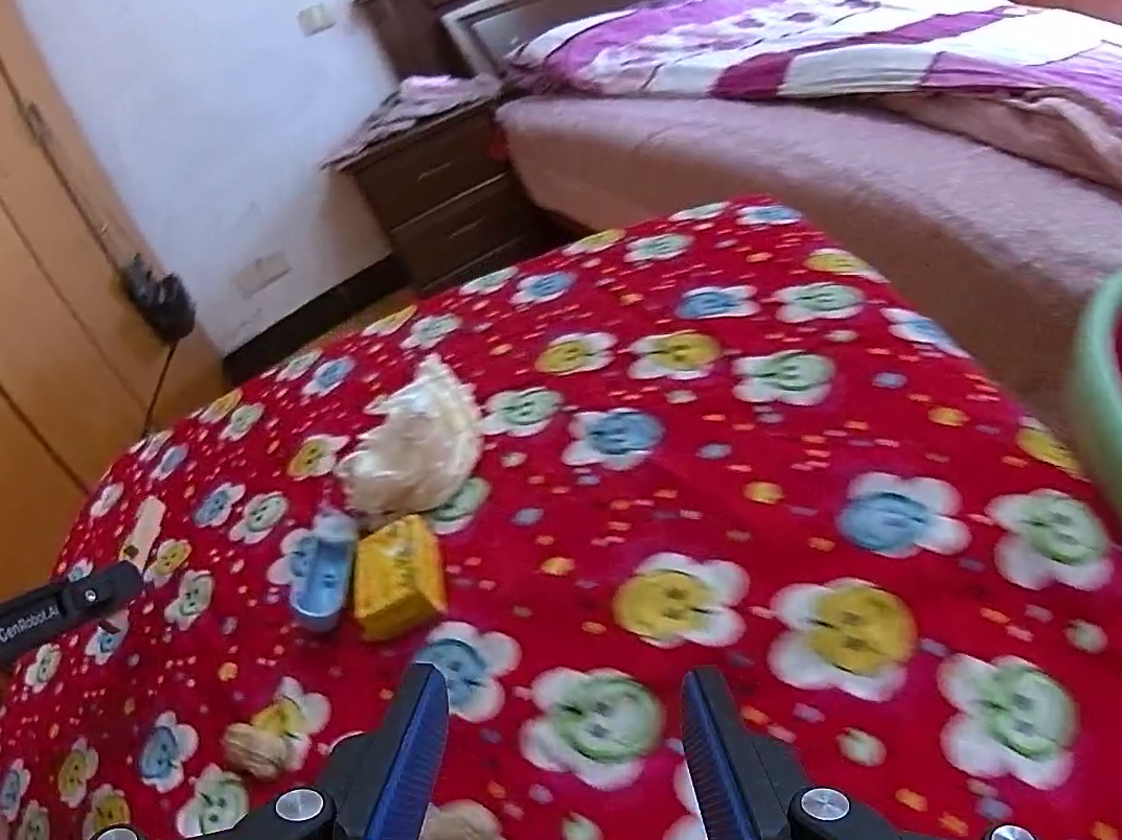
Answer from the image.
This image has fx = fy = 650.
Between the yellow box and the nightstand, the one closer to the camera is the yellow box.
For the yellow box, the width is 0.03 m.
The real-world distance between the dark headboard seen at (417, 14) and the nightstand seen at (447, 197) is approximately 0.66 m.
The distance from the camera to the dark headboard comes out to 1.46 m.
